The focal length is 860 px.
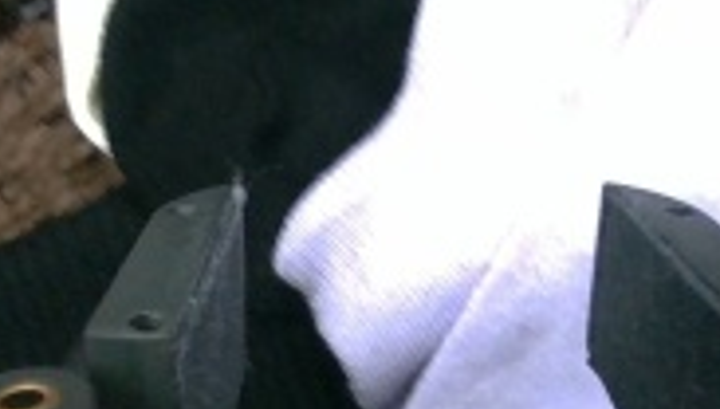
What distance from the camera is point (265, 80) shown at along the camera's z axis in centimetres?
13.9

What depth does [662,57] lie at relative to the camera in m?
0.12

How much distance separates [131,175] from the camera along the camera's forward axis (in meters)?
0.14

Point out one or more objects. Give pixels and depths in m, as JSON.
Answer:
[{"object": "white sock", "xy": [521, 348], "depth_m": 0.098}]

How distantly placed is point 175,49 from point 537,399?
0.272 ft

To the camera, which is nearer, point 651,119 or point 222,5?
point 651,119

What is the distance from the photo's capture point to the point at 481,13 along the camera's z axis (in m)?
0.13

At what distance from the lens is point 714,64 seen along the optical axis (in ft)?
0.39

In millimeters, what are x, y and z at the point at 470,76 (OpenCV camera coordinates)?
(16, -19, 126)

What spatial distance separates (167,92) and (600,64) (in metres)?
0.07

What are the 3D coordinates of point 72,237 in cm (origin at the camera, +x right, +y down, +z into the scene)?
(-4.9, 0.6, 14.4)

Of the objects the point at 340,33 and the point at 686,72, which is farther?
the point at 340,33

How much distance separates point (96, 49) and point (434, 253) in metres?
0.07

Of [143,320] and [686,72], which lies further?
[686,72]

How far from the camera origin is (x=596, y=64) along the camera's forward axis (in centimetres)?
12.3

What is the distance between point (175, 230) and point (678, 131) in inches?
2.36

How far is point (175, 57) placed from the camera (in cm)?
14.1

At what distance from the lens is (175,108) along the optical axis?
139 millimetres
